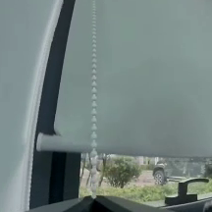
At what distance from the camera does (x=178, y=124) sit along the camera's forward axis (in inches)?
10.27

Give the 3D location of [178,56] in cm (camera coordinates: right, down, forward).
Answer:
(16.2, -11.2, 31.4)

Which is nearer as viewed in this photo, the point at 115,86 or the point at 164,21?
the point at 115,86

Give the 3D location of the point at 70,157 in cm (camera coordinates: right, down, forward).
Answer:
(-6.8, 9.8, 26.5)

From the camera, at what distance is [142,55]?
0.29 m

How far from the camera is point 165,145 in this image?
0.24m

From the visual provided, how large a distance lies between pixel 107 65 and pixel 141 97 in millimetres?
85

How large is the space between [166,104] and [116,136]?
4.52 inches

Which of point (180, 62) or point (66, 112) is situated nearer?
point (66, 112)

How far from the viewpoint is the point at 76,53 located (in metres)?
0.26

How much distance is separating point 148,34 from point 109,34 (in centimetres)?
9.0

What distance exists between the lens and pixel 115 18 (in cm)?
31.7

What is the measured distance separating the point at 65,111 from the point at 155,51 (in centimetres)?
22.3

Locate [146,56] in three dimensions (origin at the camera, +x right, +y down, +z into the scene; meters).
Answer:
(0.082, -0.100, 0.295)

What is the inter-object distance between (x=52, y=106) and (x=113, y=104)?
107 millimetres

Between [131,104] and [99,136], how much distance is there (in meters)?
0.08

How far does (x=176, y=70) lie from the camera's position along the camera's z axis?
11.78 inches

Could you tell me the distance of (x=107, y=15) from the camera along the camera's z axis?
0.32m

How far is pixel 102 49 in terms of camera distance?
0.920 feet

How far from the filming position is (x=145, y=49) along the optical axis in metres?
0.30
